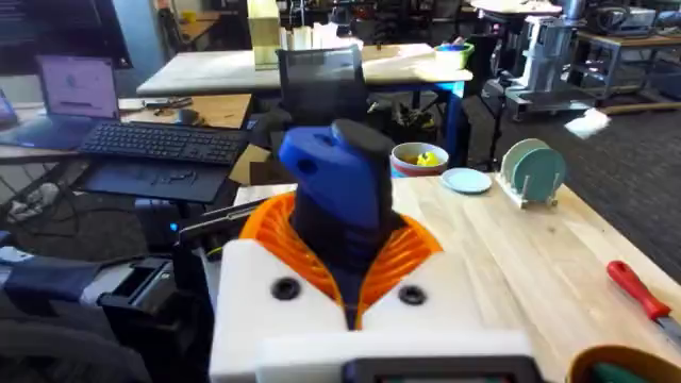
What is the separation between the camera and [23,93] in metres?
1.786

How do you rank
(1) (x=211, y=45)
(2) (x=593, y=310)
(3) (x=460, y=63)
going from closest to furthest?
(2) (x=593, y=310) < (3) (x=460, y=63) < (1) (x=211, y=45)

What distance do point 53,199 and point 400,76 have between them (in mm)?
2369

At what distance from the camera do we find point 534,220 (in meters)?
0.790

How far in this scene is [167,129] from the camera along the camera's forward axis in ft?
3.554

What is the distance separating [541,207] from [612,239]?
0.141 metres

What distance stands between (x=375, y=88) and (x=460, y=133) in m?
0.615

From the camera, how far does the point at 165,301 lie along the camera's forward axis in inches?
13.47

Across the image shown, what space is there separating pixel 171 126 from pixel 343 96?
1.295 meters

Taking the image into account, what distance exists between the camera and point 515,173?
818mm

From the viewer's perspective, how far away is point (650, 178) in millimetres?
2827

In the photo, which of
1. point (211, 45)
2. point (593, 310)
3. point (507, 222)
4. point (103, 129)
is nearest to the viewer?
point (593, 310)

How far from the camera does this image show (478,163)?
290.7 cm

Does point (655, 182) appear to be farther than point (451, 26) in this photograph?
No

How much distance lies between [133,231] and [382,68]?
70.63 inches

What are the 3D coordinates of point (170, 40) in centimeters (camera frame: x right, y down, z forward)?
(-145.5, -120.9, 323.9)

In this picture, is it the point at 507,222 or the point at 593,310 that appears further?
the point at 507,222

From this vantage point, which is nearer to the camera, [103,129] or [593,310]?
[593,310]

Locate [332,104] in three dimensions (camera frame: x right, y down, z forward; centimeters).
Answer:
(-7.4, -46.5, 223.2)

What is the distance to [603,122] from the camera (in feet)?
12.352

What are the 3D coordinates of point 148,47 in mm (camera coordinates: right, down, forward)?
(-1495, -1053, 2950)

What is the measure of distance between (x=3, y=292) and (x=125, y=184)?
633 millimetres

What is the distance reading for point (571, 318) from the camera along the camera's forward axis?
573 millimetres
